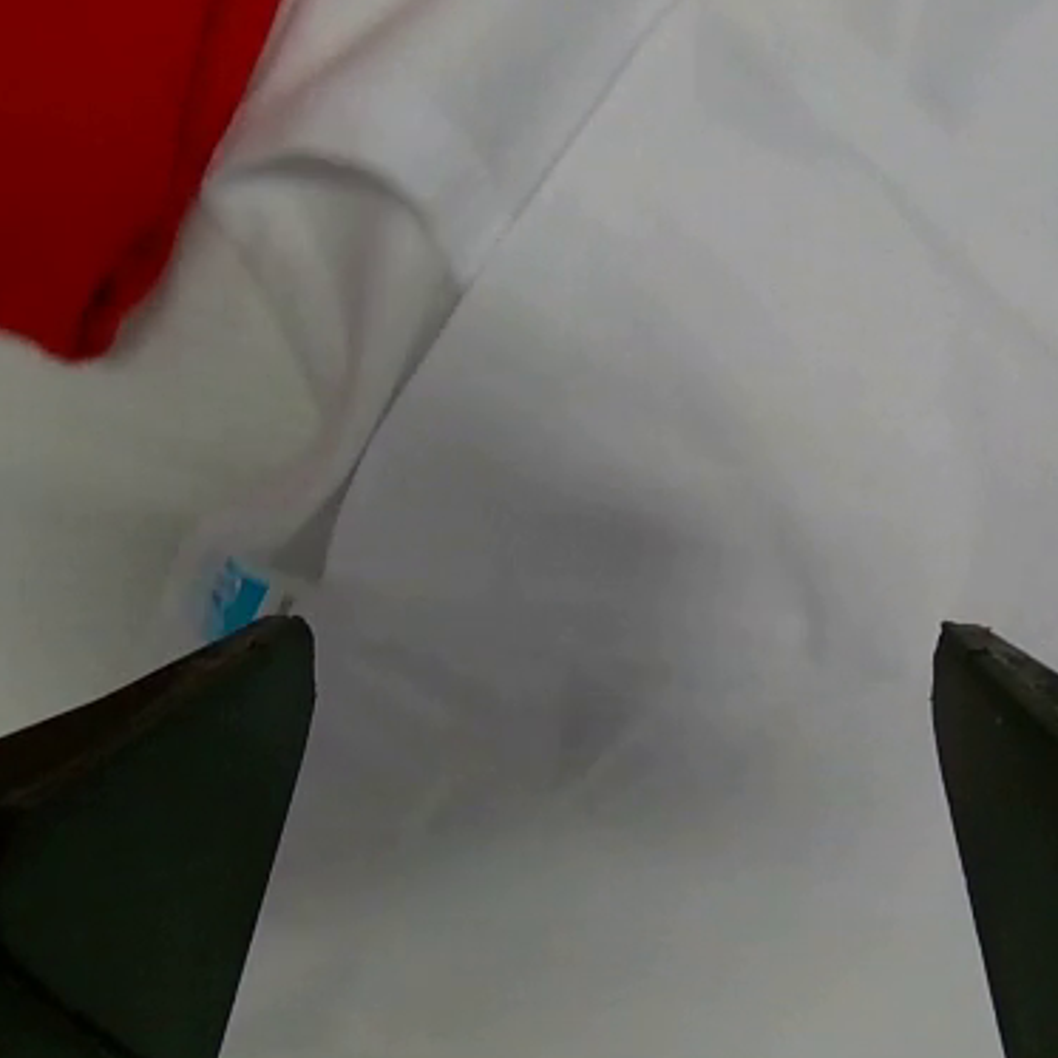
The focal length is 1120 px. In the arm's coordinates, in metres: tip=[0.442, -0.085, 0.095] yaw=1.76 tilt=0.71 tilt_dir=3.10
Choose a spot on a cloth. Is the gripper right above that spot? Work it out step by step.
Cloth: pixel (26, 21)
Spot straight below the gripper: (559, 525)
Error right in the picture ≈ -0.082 m
Error up in the picture ≈ 0.088 m
Picture right, in the arm's axes = (cos(yaw), sin(yaw)) = (cos(1.76), sin(1.76)) = (-0.188, 0.982)
Picture up, in the arm's axes = (-sin(yaw), cos(yaw)) = (-0.982, -0.188)
Move = error right × picture right + error up × picture up = -0.082 × (-0.188, 0.982) + 0.088 × (-0.982, -0.188) = (-0.071, -0.097) m
New position = tip + move = (0.442, -0.085) + (-0.071, -0.097) = (0.371, -0.182) m
Distance to move = √((-0.071)² + (-0.097)²) = 0.120 m
Lined up (within 0.02 m)? 0.120 ≥ 0.02, so no
